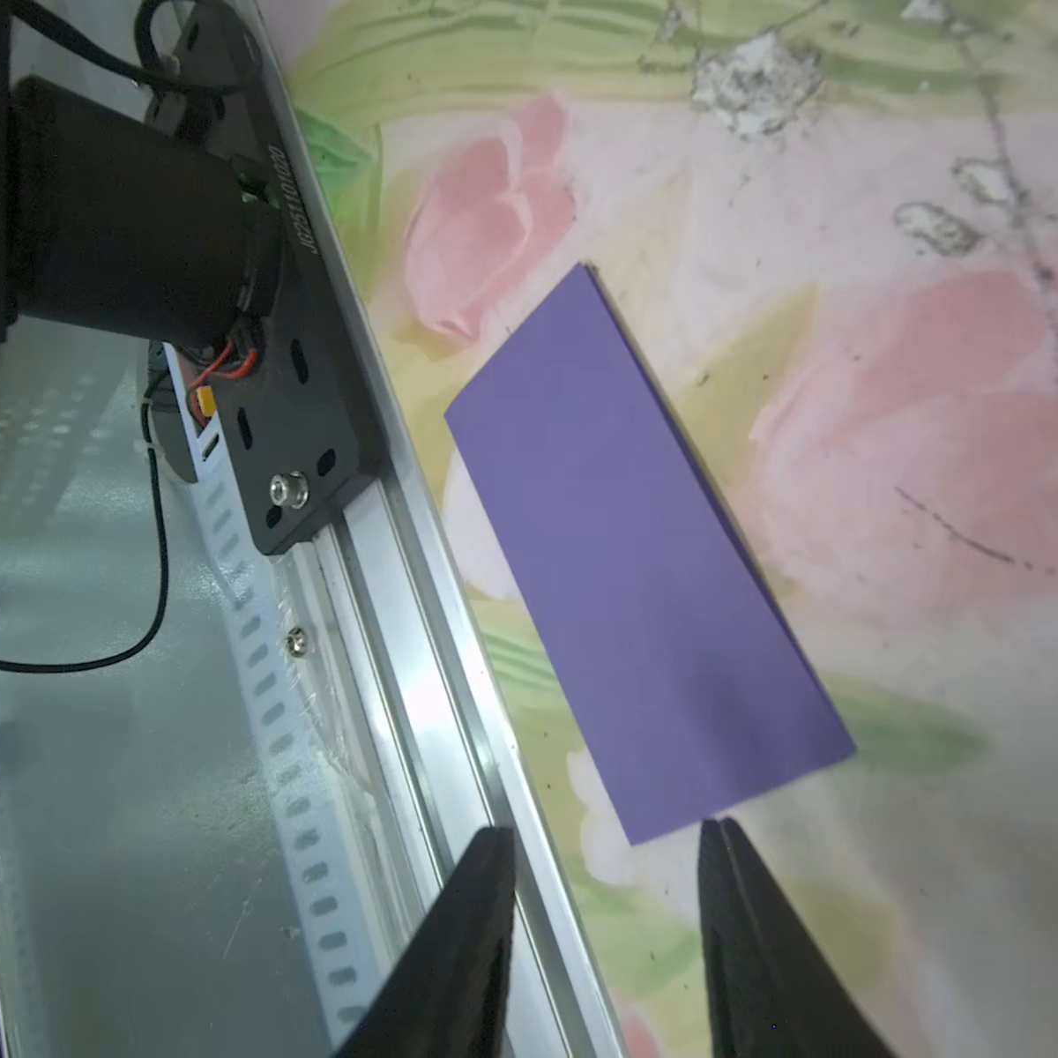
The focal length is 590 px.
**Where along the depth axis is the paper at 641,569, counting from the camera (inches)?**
~5.5 in.

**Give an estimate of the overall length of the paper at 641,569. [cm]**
~12.1 cm.

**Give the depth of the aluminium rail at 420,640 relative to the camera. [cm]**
~18.5 cm.

